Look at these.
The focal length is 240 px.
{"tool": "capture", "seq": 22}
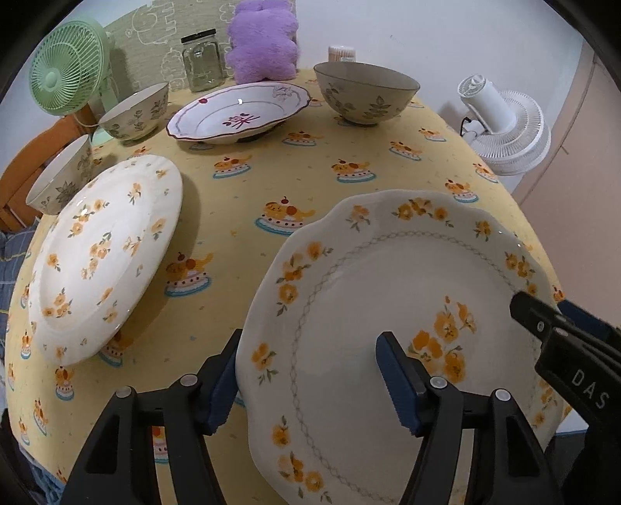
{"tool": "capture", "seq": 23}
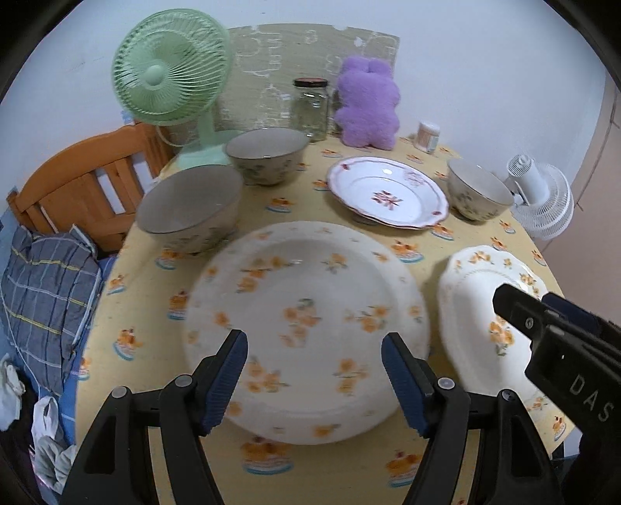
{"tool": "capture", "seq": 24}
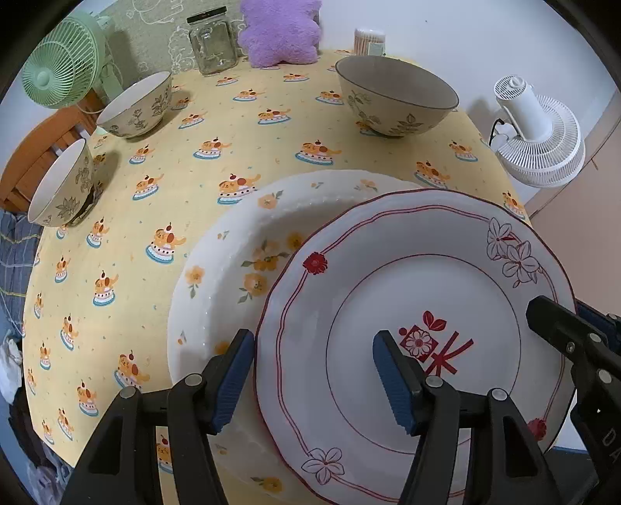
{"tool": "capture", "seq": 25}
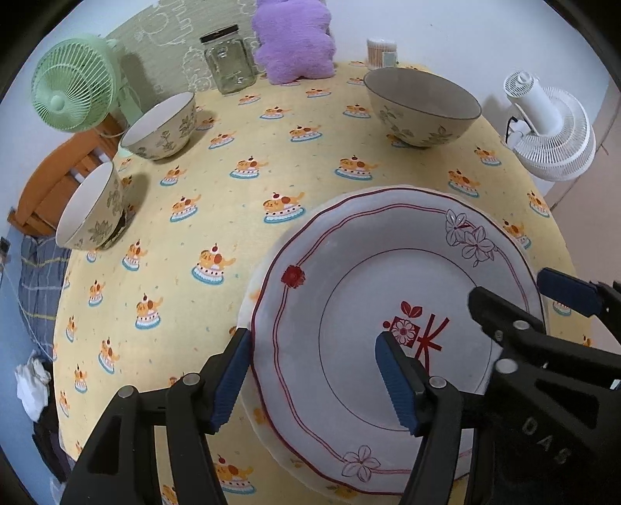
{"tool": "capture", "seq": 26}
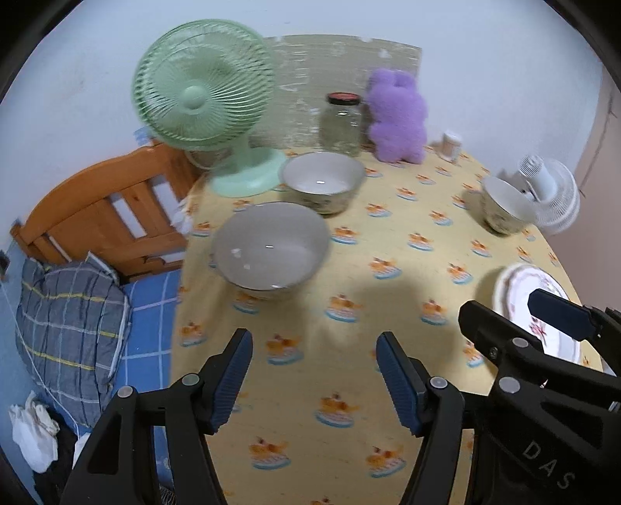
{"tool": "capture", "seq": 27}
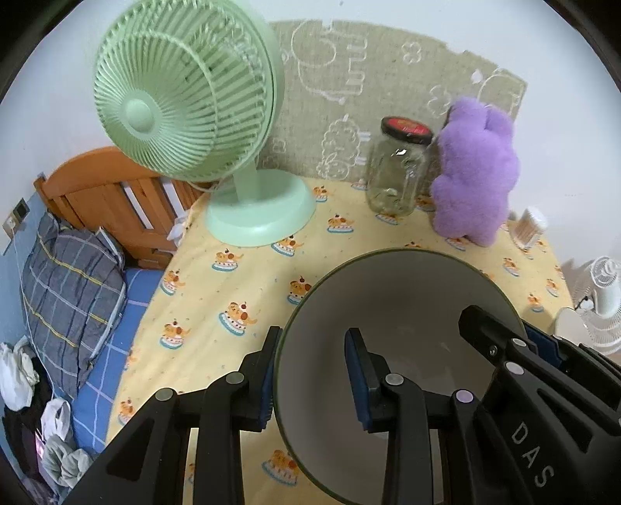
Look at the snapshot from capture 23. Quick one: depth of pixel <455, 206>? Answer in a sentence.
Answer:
It's roughly 321 millimetres from the lens.
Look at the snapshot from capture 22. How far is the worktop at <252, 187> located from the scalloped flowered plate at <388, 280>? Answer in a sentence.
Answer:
They're about 134 millimetres apart.
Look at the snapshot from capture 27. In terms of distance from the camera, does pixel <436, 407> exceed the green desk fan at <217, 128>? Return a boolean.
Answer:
False
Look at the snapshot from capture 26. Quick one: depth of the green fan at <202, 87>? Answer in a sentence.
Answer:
It's roughly 206 millimetres from the lens.
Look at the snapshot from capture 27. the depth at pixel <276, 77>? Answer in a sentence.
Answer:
The depth is 125 millimetres.
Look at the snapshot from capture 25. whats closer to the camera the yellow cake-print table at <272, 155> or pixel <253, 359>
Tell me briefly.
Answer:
Going with pixel <253, 359>.
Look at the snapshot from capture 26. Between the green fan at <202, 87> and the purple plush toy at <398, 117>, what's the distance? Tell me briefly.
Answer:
Approximately 372 millimetres.
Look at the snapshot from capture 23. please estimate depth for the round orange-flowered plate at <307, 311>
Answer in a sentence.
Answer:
I'd estimate 217 millimetres.
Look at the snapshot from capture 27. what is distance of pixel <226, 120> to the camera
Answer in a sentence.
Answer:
Pixel <226, 120> sits about 142 millimetres away.
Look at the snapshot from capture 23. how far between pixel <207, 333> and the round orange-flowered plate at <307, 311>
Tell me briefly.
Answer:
91 millimetres or so.
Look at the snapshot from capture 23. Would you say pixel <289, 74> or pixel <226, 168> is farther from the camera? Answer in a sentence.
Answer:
That's pixel <289, 74>.
